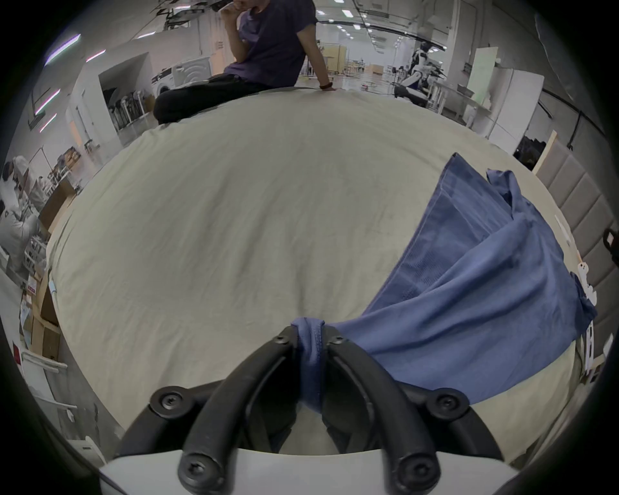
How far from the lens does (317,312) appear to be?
0.126 metres

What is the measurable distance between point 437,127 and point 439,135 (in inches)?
3.06

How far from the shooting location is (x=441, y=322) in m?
0.109

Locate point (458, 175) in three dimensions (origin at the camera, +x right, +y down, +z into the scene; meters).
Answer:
(0.219, -0.107, 0.199)

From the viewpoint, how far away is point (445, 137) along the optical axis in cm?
28.3

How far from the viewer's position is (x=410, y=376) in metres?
0.094

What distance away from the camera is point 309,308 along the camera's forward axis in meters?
0.128

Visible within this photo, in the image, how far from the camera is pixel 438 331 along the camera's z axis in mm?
107

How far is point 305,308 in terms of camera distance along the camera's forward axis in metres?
0.127

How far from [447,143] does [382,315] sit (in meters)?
0.381

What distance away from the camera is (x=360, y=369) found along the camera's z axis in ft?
0.200

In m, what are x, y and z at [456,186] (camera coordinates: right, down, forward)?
(0.199, -0.084, 0.189)

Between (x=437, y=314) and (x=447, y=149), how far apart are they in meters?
0.314

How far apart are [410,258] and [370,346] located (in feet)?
0.266

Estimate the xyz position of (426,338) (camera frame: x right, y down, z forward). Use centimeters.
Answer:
(8.6, 6.6, 10.6)

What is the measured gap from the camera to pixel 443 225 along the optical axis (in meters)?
0.157
